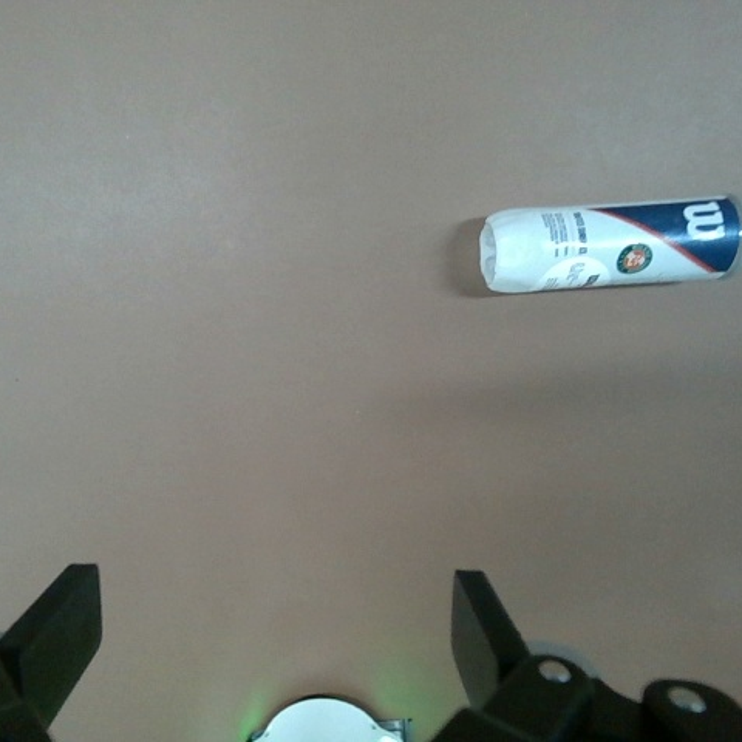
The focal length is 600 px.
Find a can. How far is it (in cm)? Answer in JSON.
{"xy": [552, 248], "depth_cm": 51.1}
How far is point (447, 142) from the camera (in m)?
0.56
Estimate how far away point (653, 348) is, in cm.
60.2
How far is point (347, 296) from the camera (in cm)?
59.5
